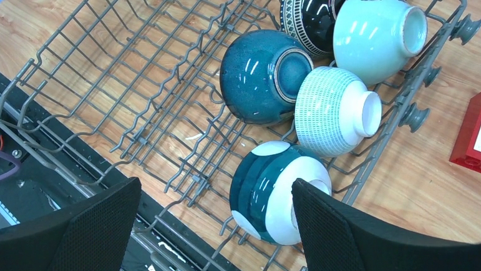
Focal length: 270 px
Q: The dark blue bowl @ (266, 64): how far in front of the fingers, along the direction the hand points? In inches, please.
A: 6.9
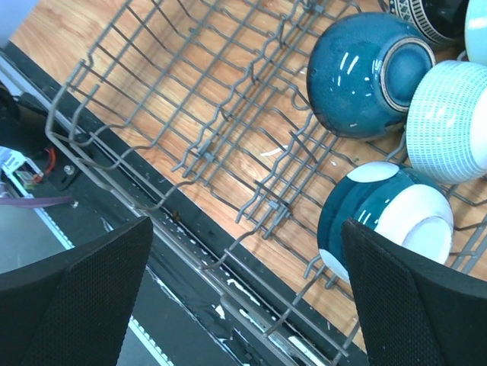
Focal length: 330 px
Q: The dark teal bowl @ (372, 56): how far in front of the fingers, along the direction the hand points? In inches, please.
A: 6.6
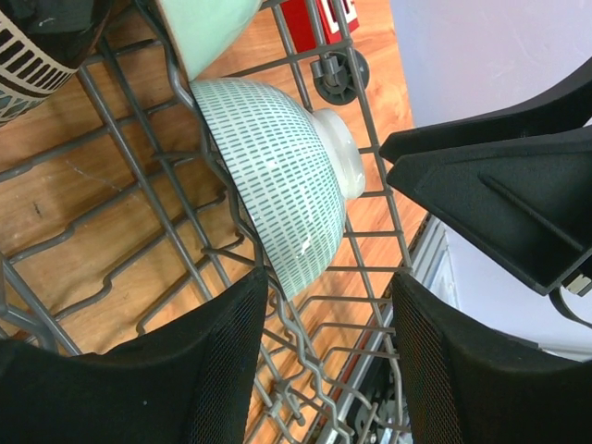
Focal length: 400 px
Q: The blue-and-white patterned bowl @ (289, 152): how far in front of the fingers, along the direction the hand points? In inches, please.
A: 1.5
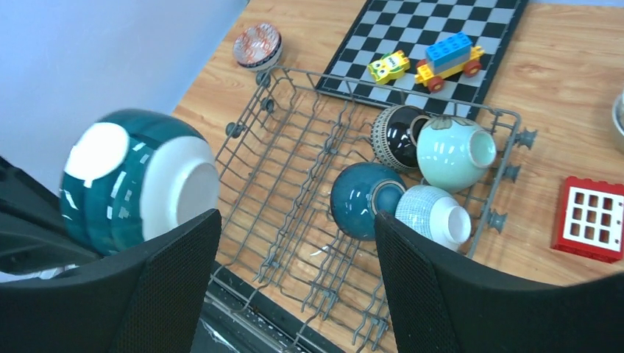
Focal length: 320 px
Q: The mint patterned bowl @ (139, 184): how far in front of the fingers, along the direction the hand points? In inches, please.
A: 1.4
